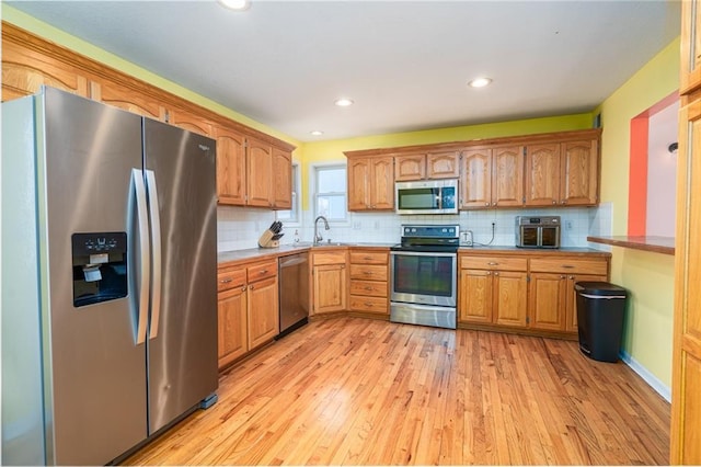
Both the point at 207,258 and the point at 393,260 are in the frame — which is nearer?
the point at 207,258

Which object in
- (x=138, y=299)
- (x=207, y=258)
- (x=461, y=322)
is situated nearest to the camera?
(x=138, y=299)

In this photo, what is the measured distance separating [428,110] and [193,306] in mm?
2965

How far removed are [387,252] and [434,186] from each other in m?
1.00

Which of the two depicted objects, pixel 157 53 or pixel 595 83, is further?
pixel 595 83

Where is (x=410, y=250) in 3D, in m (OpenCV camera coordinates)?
(0.71, 0.20, 3.77)

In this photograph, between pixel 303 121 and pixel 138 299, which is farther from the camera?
pixel 303 121

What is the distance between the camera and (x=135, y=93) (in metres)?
2.17

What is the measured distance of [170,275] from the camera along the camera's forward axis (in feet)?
5.79

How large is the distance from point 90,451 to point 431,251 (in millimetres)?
3164

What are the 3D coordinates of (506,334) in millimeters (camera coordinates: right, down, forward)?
(1678, 1089, 3402)

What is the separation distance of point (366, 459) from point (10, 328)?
5.65 feet

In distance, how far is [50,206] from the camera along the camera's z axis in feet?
4.17

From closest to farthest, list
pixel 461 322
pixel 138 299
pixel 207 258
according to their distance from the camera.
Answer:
pixel 138 299 → pixel 207 258 → pixel 461 322

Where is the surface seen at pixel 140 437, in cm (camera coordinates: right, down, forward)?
(-108, 105, 163)

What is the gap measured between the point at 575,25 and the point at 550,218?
209cm

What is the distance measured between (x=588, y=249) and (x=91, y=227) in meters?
4.16

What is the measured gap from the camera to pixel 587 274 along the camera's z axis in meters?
3.11

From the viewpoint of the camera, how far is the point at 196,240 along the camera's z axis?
76.2 inches

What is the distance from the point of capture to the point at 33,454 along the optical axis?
134 cm

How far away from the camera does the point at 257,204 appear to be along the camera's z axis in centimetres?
336

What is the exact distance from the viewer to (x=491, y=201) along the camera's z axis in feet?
12.2

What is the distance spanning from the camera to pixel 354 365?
268 cm
